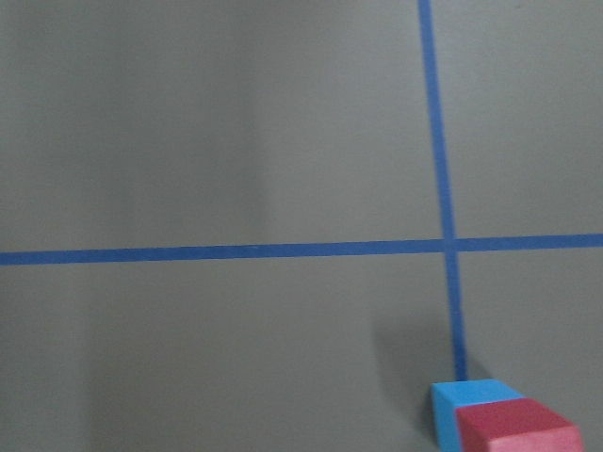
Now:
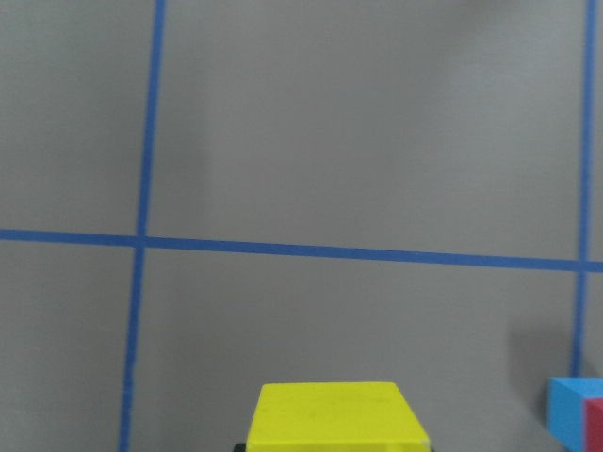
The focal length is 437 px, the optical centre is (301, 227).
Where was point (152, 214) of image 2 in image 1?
out of view
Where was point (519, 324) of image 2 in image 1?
[385, 322]
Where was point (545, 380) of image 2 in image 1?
[428, 387]
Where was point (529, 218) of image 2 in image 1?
[381, 196]
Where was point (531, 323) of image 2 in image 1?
[400, 319]
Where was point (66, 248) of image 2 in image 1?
out of view
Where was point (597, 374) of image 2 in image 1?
[488, 374]
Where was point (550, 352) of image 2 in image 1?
[427, 352]
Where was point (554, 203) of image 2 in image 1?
[407, 175]
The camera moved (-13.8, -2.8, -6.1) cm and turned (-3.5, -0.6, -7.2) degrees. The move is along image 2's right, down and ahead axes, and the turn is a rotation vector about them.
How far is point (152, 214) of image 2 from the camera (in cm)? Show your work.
In image 1: out of view, so can't triangulate
Depth: about 40.1 cm
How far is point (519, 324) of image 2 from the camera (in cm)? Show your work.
In image 1: (385, 322)
Lens distortion: small
Without the rotation = (385, 322) rotated by (3.5, 0.6, 7.2) degrees = (378, 305)
Parallax in x = 378 - 519 = -141 px
Pixels from centre = 378 - 301 = 77 px
Depth = (focal length * move right - pixels from centre * move ahead) / parallax = (437 * (-13.8) - 77 * (-6.1)) / (-141) = (-6030.6 - (-469.7)) / (-141) = -5560.9 / (-141) = 39.4 cm
